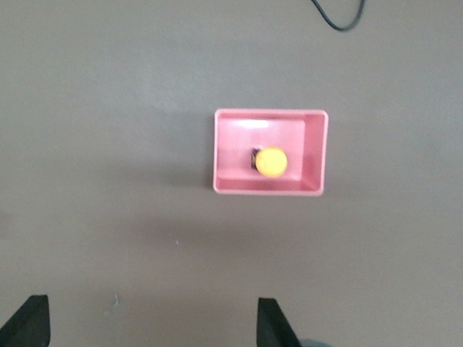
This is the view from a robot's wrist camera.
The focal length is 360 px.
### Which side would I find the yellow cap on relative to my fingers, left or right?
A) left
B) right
B) right

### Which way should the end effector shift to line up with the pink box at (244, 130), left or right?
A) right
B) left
A) right

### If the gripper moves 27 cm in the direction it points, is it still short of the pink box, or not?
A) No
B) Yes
B) Yes

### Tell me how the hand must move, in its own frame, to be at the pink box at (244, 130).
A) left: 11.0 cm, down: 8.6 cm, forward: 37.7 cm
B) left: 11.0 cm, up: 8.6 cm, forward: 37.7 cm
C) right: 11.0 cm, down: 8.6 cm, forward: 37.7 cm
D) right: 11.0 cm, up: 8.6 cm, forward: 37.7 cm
D) right: 11.0 cm, up: 8.6 cm, forward: 37.7 cm

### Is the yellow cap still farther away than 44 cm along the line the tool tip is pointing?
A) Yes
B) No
B) No

